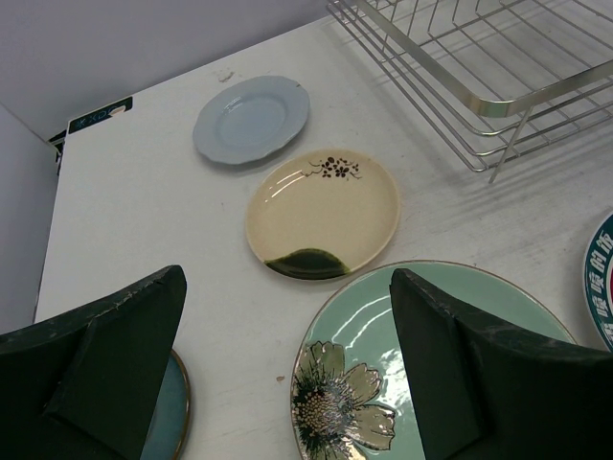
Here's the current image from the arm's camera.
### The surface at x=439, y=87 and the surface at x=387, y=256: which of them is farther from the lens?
The surface at x=439, y=87

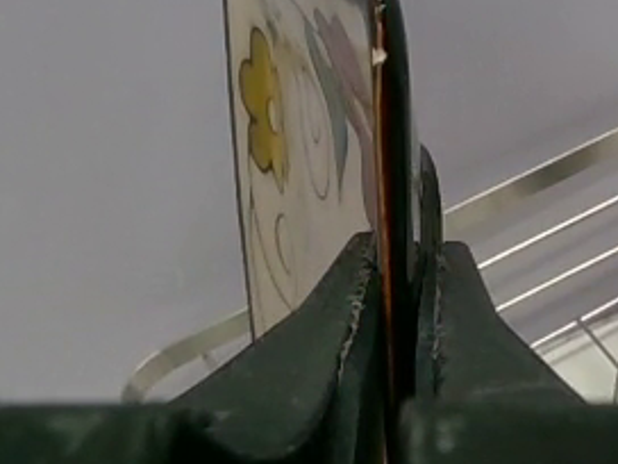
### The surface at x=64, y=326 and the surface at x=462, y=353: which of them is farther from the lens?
The surface at x=64, y=326

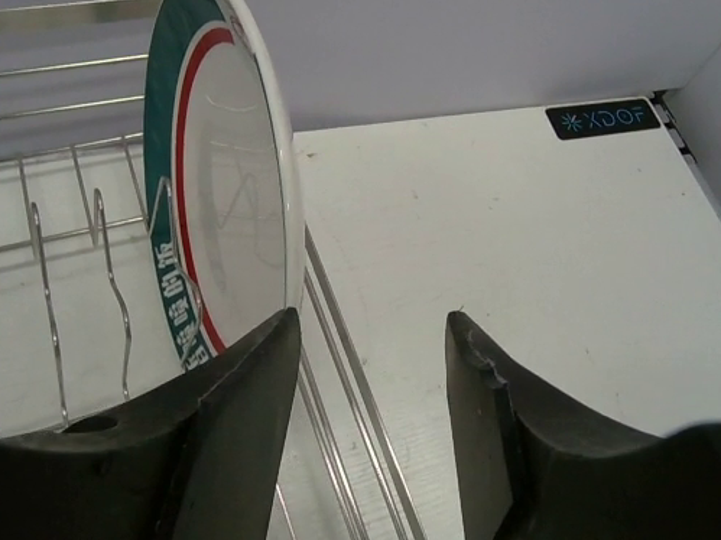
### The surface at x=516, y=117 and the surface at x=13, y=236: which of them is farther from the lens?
The surface at x=516, y=117

